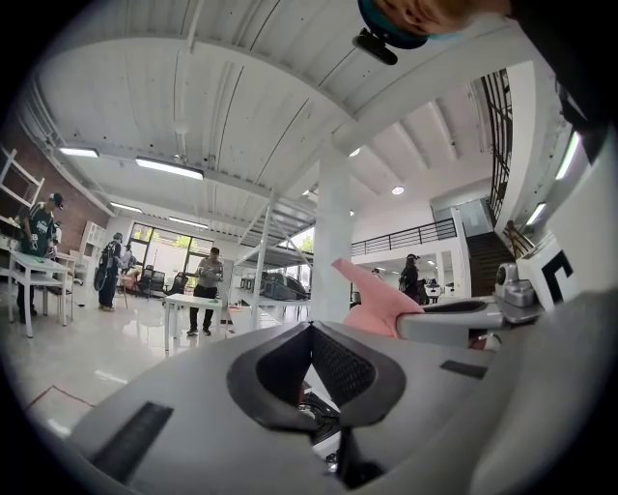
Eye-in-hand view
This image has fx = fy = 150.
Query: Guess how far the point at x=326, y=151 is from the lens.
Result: Approximately 1.47m
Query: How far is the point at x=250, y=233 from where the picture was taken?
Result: Approximately 2.04m
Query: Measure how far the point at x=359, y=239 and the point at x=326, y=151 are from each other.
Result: Approximately 6.51m
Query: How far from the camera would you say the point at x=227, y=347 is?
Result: Approximately 0.06m
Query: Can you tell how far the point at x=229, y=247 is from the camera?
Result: Approximately 4.80m
